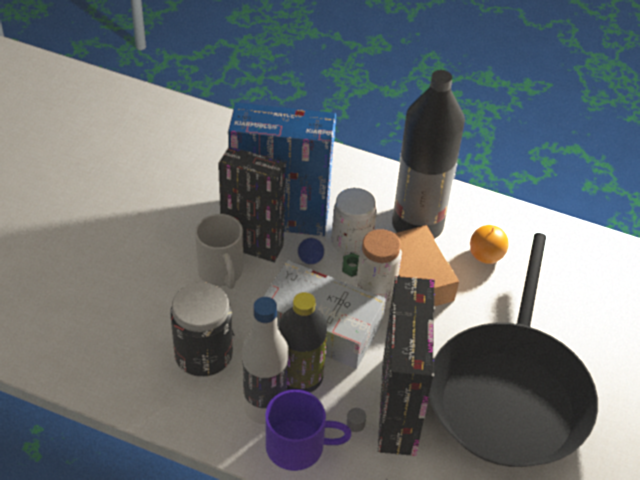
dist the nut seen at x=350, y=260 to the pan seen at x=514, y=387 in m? 0.33m
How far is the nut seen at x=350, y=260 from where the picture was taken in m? 1.70m
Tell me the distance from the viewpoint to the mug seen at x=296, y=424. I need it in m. 1.50m
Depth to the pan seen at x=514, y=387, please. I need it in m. 1.56m
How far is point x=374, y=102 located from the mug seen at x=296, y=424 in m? 1.57m
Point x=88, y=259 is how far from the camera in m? 1.69m
